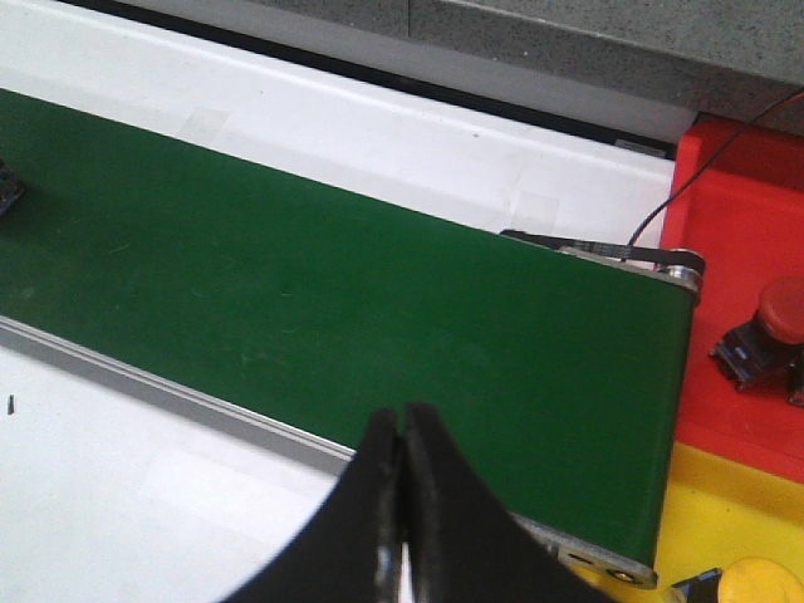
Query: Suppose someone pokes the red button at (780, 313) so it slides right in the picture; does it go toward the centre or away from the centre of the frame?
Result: Away from the centre.
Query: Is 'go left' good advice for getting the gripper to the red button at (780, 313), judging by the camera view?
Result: No.
